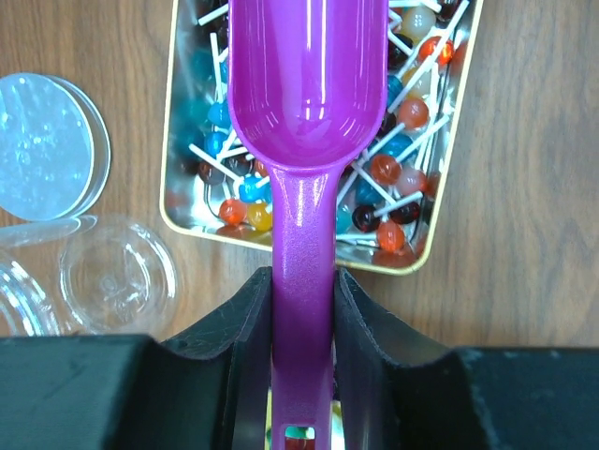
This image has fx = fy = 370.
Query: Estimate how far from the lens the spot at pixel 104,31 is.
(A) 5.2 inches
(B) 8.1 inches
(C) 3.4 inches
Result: (B) 8.1 inches
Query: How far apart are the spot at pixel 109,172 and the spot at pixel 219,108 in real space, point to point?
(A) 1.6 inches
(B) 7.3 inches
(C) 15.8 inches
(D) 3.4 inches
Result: (D) 3.4 inches
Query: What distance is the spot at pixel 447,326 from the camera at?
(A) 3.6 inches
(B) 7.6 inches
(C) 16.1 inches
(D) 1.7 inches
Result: (B) 7.6 inches
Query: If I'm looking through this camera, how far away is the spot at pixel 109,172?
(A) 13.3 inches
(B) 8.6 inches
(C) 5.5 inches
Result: (B) 8.6 inches
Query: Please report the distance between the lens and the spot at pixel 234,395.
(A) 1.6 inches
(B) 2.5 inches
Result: (B) 2.5 inches
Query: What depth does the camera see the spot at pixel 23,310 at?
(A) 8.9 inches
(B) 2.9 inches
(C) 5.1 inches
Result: (C) 5.1 inches
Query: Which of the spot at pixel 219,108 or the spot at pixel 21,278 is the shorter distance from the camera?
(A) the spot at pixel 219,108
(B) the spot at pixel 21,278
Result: (B) the spot at pixel 21,278
